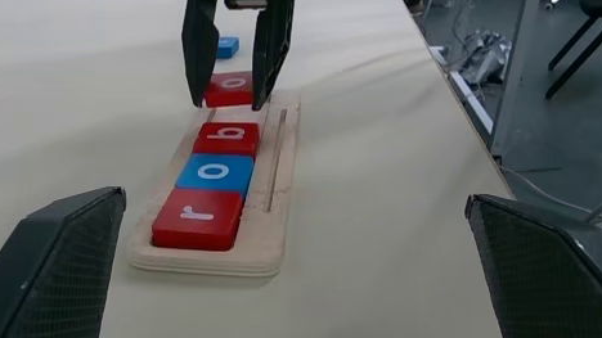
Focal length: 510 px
<question>width of the tile at pixel 196,219?
Options: 3.1 cm | 15.8 cm | 5.4 cm | 9.2 cm</question>
<answer>3.1 cm</answer>
<question>What's the depth of the tile at pixel 196,219 in this frame?
Options: 12.3 cm | 19.0 cm | 7.9 cm | 29.4 cm</question>
<answer>19.0 cm</answer>
